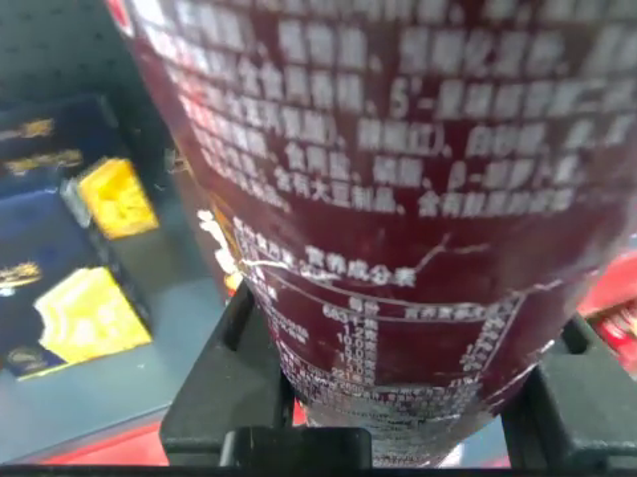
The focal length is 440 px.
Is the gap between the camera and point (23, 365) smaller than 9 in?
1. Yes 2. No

2. No

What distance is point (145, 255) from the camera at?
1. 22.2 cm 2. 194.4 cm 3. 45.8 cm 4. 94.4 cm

3. 45.8 cm

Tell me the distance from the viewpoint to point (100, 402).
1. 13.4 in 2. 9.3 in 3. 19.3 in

1. 13.4 in

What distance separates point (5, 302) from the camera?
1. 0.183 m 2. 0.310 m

2. 0.310 m

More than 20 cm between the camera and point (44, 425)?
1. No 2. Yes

2. Yes

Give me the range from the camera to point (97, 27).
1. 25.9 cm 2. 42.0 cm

2. 42.0 cm

